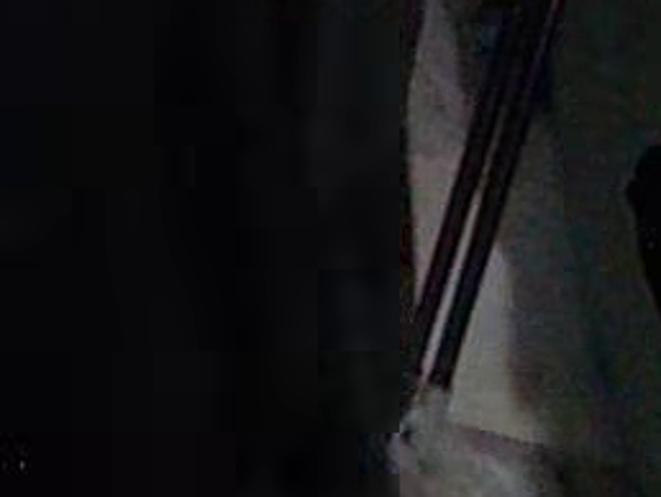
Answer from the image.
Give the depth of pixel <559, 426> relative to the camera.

approximately 86.3 cm

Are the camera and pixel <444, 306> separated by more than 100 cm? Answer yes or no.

no

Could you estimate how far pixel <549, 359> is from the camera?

approximately 89.5 cm

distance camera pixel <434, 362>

approximately 78.7 cm

